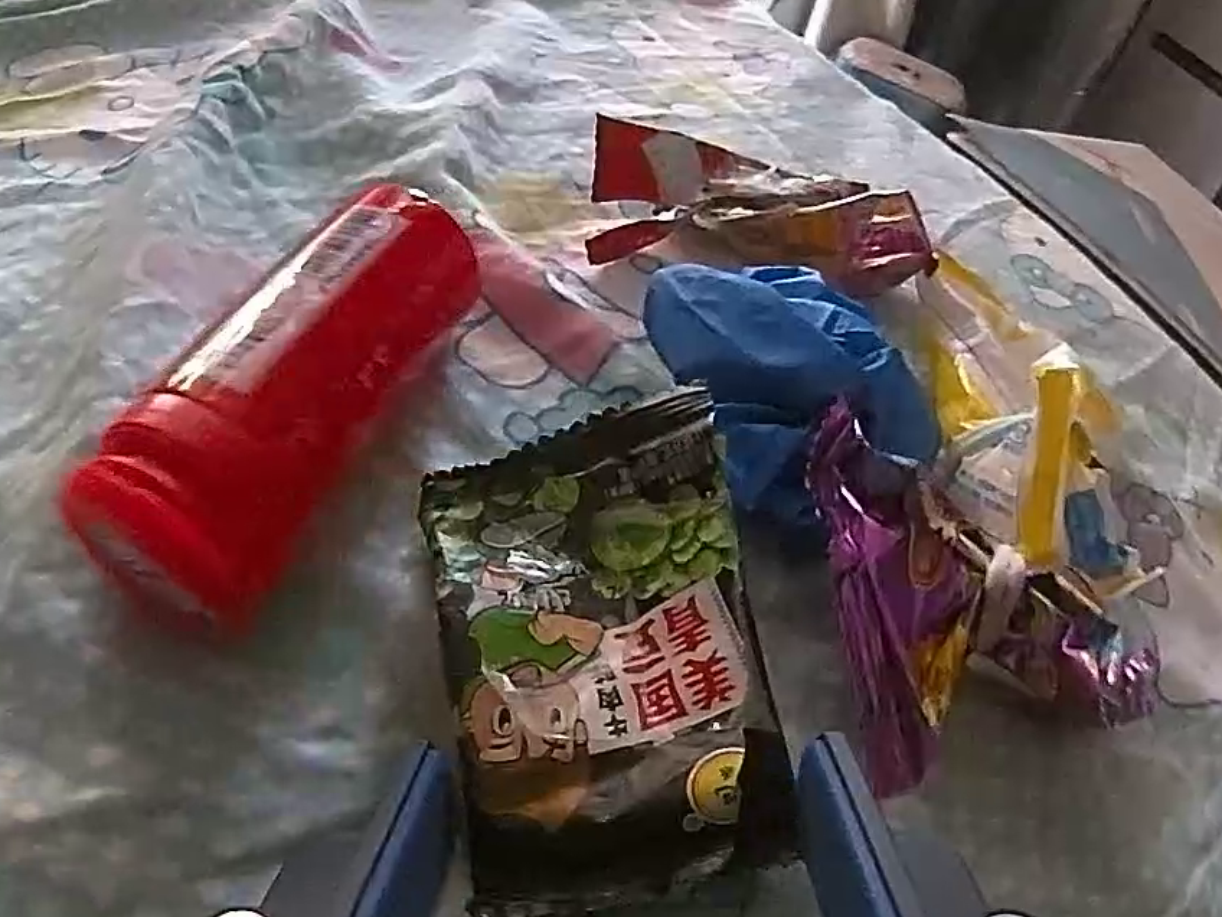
In the camera's frame, what displacement brings the red tube at (198, 495) to where the green snack packet at (621, 749) is? Give left/right, up/down and forward/back. I need it in mm. No need to be exact.
Answer:
right 56 mm, then down 33 mm, then forward 3 mm
Is the green snack packet more than 23 mm wide from edge to edge? Return a boolean.
Answer:
true
